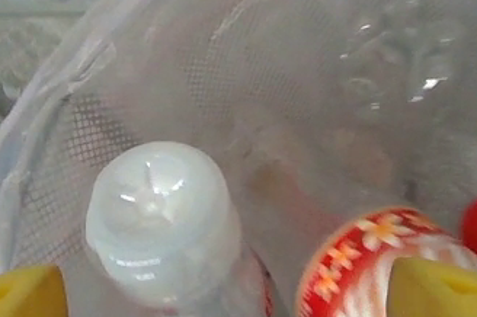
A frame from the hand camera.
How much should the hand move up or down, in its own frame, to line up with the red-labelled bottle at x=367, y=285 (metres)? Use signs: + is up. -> -0.059
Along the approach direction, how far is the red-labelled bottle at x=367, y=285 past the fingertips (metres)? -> 0.058
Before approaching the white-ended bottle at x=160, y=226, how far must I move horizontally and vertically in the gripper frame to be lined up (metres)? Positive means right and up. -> [-0.022, -0.059]
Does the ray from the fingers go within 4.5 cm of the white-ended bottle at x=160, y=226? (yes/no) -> no
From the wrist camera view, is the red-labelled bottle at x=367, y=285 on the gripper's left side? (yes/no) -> no
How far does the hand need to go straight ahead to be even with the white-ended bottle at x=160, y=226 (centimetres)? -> 8.5
